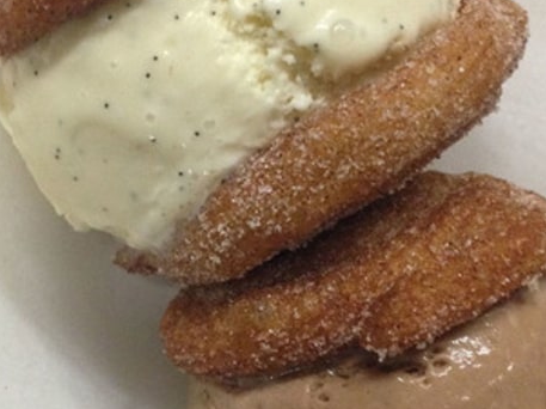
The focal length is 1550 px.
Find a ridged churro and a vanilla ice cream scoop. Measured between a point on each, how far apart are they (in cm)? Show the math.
Ridged churro: at (350, 147), depth ~ 25.1 cm
Vanilla ice cream scoop: at (238, 36), depth ~ 25.5 cm
Offset across the image ~ 2.6 cm
Depth offset = 25.5 - 25.1 = 0.4 cm
Total distance = sqrt(offset across the image**2 + depth offset**2) = sqrt(2.6**2 + 0.4**2) = 2.6 cm
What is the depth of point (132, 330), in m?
0.328
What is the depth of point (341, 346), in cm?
26.6
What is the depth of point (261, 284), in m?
0.274
